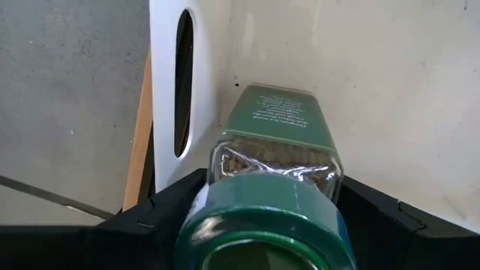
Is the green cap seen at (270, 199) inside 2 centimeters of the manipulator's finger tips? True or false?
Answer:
false
